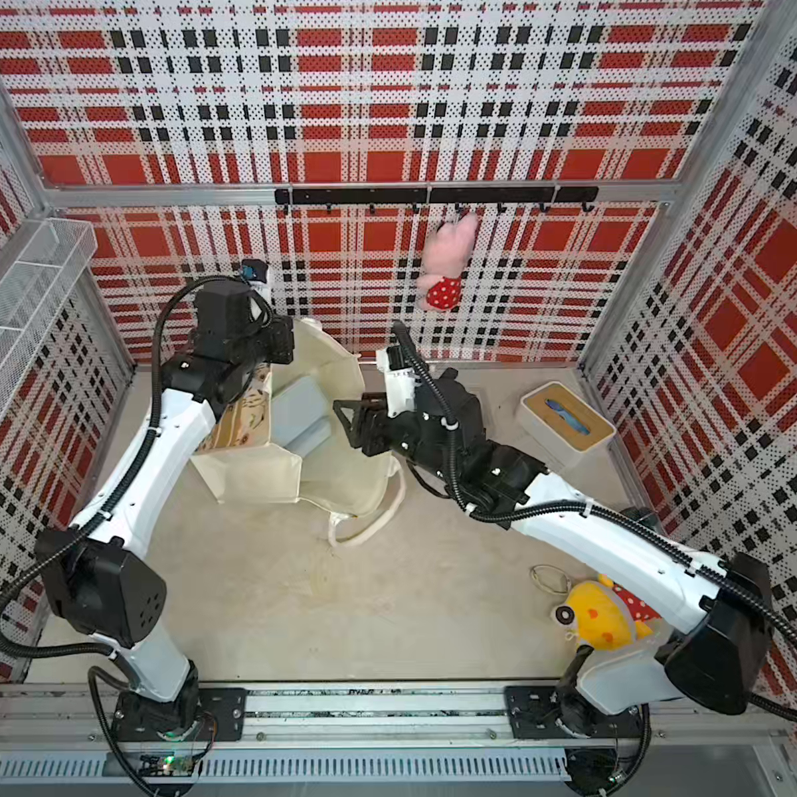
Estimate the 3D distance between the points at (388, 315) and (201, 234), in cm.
46.5
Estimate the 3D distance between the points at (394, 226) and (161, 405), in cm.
67.0
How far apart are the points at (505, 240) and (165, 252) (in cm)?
71.8
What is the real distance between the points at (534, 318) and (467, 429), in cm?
78.5
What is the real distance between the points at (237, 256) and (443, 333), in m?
0.54
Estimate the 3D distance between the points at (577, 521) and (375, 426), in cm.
25.3
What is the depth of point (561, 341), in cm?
122.9
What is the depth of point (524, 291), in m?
1.13
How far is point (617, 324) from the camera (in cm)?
113.7
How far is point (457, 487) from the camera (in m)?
0.53
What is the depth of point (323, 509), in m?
0.78
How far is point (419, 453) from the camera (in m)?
0.60
